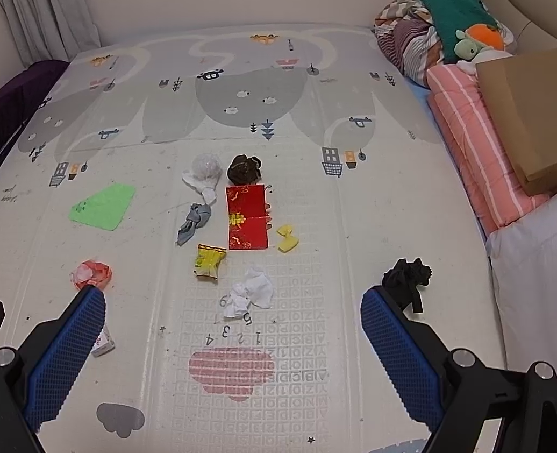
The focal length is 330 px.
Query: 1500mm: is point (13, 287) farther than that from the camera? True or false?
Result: false
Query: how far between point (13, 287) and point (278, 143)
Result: 834mm
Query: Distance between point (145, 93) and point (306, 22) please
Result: 889mm
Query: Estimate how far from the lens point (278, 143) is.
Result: 909mm
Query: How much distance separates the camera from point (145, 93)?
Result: 1081mm
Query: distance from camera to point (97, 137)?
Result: 944mm
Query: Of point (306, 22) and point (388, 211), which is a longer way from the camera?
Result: point (306, 22)
